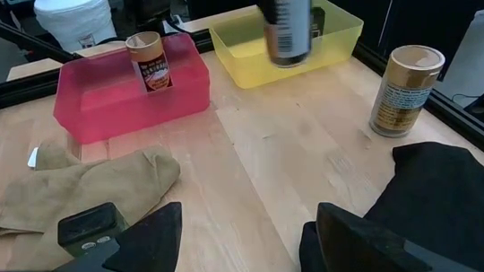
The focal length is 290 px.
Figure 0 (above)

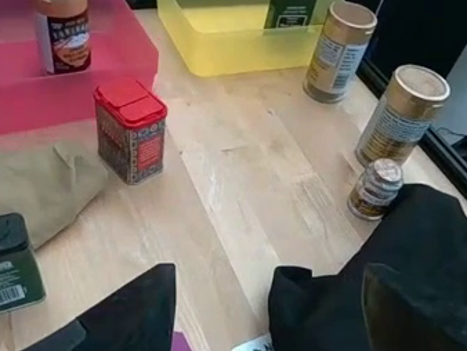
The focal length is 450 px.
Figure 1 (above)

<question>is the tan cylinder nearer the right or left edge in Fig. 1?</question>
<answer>Left</answer>
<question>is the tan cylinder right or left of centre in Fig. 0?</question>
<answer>Right</answer>
